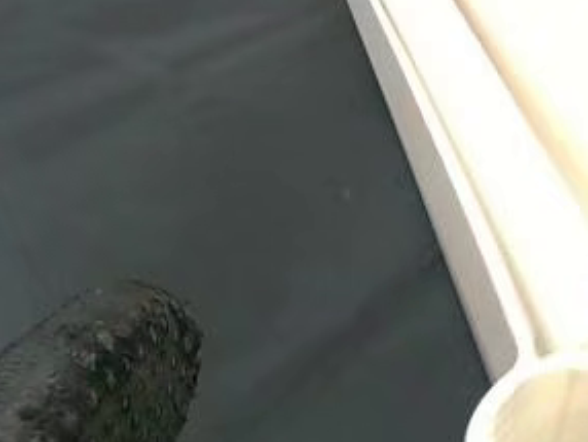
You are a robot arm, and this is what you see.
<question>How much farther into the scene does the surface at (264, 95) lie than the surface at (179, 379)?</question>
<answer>about 32.1 centimetres</answer>
